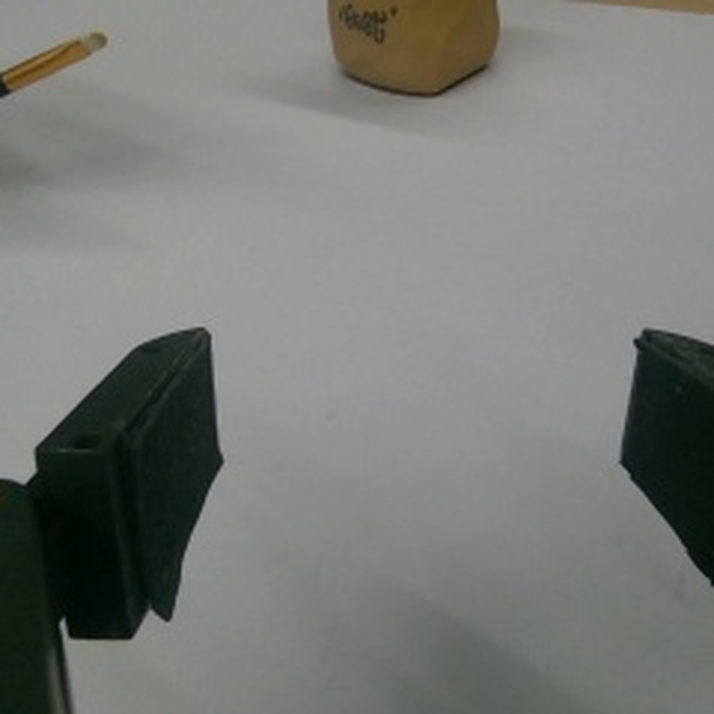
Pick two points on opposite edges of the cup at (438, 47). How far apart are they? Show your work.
True span ≈ 7.8 cm
Opposite edges: (334, 47), (495, 47)
Span in the image = 495 − 334 = 161 px
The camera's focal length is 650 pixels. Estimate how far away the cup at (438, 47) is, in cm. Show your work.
Depth = focal length × true span ÷ span in the image = 650 × 7.8 ÷ 161 = 31.5 cm
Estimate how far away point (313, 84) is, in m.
0.336
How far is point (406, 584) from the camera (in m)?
0.143
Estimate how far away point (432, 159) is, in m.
0.270
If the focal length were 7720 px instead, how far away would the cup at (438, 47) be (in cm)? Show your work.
Depth = focal length × true span ÷ span in the image = 7720 × 7.8 ÷ 161 = 374.0 cm
